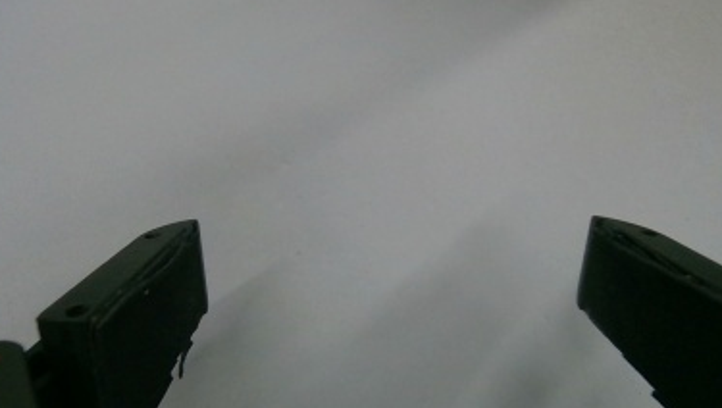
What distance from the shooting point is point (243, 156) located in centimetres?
14.2

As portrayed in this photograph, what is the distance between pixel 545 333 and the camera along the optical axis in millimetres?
117

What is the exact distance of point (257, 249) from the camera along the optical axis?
124 mm

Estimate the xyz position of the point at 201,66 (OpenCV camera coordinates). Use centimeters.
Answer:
(-6.3, -5.4, 16.4)

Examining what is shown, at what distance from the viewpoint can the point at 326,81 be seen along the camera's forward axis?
0.540 ft

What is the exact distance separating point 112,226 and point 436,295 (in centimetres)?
9.9

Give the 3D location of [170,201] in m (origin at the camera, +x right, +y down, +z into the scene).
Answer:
(-0.060, -0.001, 0.130)

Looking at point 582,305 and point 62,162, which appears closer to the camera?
point 582,305

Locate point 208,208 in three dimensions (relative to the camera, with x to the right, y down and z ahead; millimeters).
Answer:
(-48, 2, 130)

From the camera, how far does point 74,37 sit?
6.63 inches

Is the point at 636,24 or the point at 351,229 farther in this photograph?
the point at 636,24

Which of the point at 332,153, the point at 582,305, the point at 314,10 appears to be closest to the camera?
the point at 582,305

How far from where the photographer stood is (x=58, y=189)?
13.0 cm

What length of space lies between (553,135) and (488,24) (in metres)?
0.068

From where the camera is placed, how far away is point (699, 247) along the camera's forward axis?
0.133 meters

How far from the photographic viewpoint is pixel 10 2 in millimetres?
177

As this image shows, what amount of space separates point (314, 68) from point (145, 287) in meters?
0.123

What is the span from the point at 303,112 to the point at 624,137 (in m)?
0.121

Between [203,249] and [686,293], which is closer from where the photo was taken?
[686,293]

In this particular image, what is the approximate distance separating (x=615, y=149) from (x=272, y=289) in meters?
0.133

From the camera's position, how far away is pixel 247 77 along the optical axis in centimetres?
16.2

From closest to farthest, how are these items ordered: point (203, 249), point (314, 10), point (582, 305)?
1. point (582, 305)
2. point (203, 249)
3. point (314, 10)

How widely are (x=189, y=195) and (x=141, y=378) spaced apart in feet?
0.250
